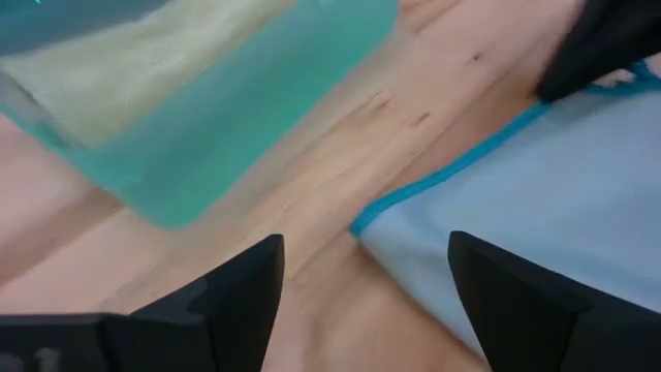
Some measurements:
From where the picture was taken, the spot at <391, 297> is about five inches away.
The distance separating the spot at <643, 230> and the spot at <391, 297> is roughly five inches.
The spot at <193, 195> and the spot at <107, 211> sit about two inches from each other.
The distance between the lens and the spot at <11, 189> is eight inches.
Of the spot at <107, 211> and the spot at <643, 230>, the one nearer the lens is the spot at <643, 230>.
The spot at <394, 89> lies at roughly nine inches from the camera.
